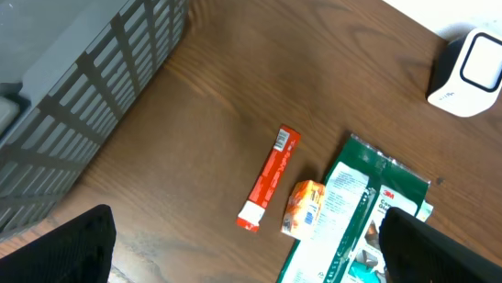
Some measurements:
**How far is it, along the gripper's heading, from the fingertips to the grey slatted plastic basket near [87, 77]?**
Approximately 0.14 m.

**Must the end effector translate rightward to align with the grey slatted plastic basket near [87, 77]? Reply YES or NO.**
NO.

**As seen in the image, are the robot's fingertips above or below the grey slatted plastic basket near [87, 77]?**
Below.

